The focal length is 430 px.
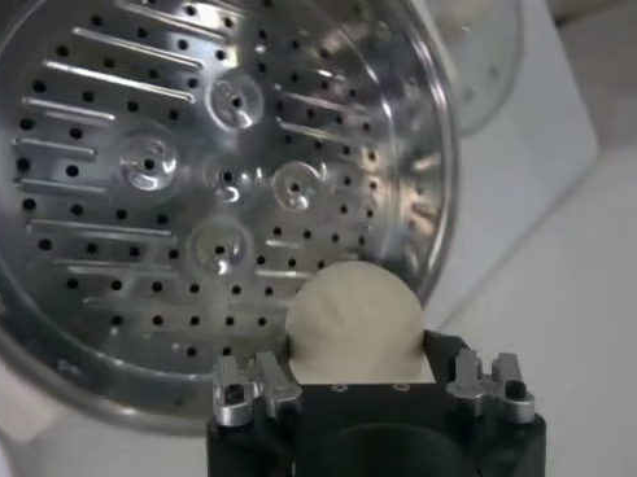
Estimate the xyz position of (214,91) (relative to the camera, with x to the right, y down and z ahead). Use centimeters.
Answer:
(-6.9, -9.9, 29.4)

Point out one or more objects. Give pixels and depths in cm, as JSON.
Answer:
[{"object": "bare perforated tray", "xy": [182, 196], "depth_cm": 29.0}]

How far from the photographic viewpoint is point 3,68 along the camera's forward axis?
245 mm

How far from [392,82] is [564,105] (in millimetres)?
440

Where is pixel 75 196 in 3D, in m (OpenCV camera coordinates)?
(-0.146, -0.025, 0.266)

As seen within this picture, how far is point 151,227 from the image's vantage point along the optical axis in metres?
0.285

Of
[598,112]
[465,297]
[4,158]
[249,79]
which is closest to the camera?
[4,158]

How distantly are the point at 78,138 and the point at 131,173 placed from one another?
34 millimetres

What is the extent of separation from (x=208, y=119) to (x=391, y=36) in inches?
5.39

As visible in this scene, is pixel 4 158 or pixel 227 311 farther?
pixel 227 311

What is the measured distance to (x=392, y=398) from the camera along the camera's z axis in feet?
0.492

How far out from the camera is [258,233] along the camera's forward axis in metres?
0.313

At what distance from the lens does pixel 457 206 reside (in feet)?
0.996

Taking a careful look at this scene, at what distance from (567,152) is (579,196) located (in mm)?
67

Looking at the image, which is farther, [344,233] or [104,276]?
[344,233]

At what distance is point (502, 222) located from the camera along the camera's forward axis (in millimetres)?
568

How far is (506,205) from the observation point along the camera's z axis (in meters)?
0.571

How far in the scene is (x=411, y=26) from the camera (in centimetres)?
27.5
